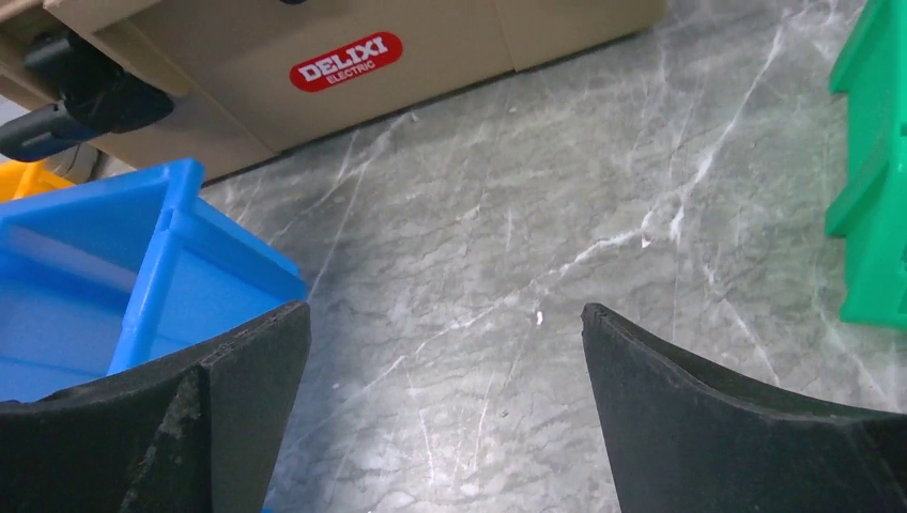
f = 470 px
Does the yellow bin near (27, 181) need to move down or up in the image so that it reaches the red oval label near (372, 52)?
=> up
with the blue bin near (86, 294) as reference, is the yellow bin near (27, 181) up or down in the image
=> up
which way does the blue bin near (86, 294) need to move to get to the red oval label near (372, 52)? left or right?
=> right
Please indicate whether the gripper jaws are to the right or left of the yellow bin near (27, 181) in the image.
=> right
